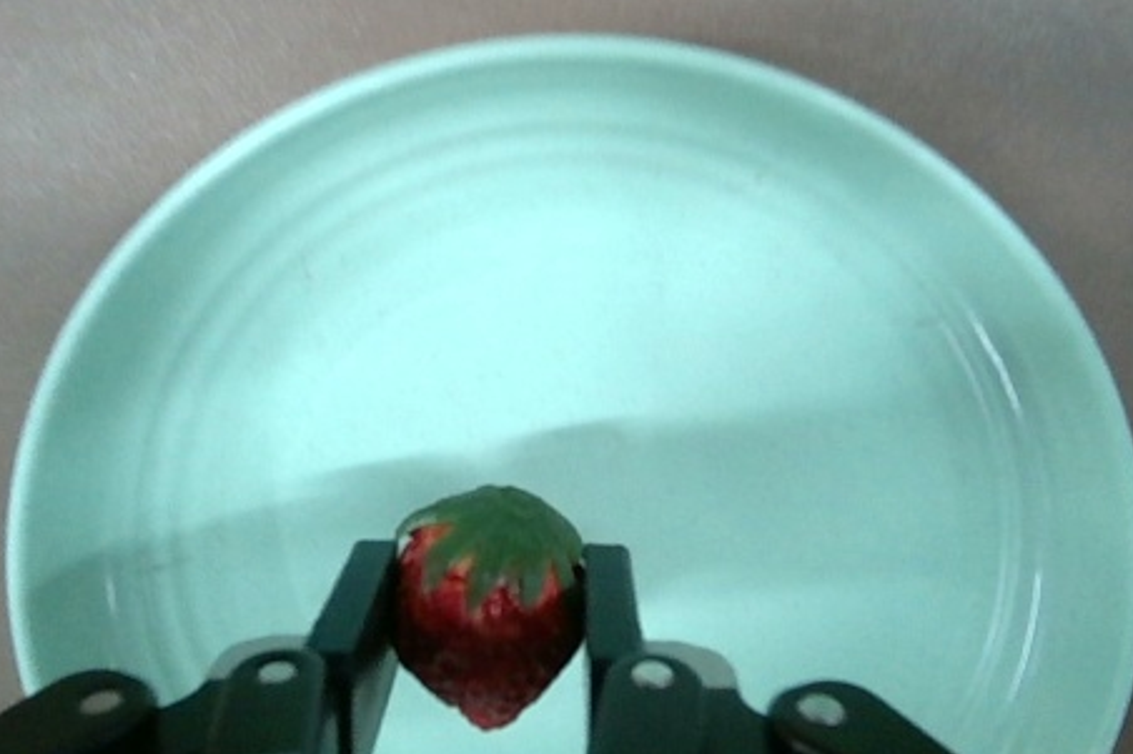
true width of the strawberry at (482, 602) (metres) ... 0.028
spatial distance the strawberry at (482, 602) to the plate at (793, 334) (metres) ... 0.076
